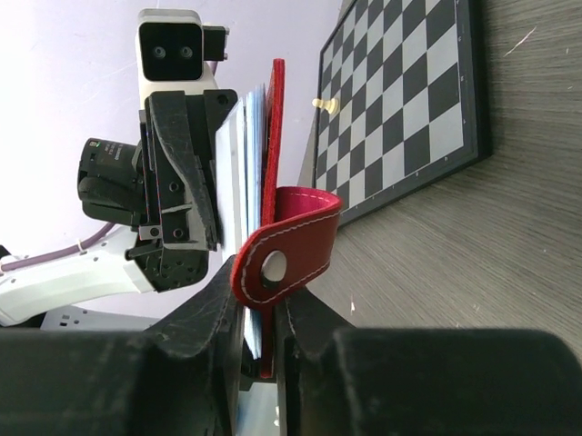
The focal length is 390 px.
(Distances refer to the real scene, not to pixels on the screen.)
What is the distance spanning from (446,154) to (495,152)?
0.03 metres

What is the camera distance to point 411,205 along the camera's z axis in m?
0.37

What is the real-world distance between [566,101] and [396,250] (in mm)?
185

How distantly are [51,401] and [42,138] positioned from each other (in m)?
0.77

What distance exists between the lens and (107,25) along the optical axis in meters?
0.63

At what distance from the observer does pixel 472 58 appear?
291 millimetres

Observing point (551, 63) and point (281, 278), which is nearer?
point (281, 278)

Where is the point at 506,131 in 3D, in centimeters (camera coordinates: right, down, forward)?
(14.8, -6.0, 27.8)

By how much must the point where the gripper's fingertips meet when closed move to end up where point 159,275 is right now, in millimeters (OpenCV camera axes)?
(-114, 38, 222)

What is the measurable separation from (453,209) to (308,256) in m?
0.24

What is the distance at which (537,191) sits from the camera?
0.812 ft

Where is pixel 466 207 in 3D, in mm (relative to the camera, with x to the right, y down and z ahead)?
(132, -8, 303)

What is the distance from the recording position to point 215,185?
0.743ft

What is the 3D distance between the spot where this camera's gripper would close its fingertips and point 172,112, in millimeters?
137

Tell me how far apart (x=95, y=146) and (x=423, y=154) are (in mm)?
271

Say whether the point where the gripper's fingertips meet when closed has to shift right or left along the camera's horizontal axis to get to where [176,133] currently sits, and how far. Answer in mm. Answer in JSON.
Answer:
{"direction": "left", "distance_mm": 57}

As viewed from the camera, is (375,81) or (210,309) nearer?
(210,309)

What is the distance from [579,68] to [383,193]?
7.04 inches

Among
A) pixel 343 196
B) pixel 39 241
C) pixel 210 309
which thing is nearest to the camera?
pixel 210 309

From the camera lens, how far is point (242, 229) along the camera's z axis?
0.14 metres

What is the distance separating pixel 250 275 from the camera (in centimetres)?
9.5

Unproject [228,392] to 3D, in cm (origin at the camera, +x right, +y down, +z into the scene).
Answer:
(-1.3, 3.7, 8.2)

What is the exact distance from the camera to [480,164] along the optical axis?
296 mm

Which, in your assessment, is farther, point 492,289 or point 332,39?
point 332,39

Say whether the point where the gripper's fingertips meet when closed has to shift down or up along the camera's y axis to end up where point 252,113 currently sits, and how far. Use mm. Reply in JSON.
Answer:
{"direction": "up", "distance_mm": 51}

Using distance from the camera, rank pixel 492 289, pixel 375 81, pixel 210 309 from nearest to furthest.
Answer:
pixel 210 309 → pixel 492 289 → pixel 375 81

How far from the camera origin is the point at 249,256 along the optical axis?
0.09m
